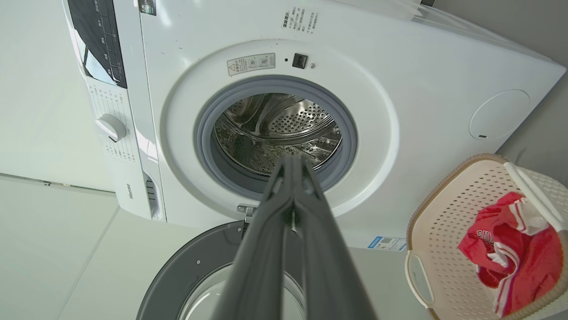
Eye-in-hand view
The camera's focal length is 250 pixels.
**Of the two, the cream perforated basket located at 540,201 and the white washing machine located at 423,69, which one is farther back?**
The white washing machine

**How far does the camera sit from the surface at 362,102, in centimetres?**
46.4 centimetres

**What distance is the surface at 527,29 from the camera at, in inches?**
19.8 inches

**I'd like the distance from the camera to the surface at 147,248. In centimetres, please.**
122.5 centimetres

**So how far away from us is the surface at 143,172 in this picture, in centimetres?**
57.6 centimetres

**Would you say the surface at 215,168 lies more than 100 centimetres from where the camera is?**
No

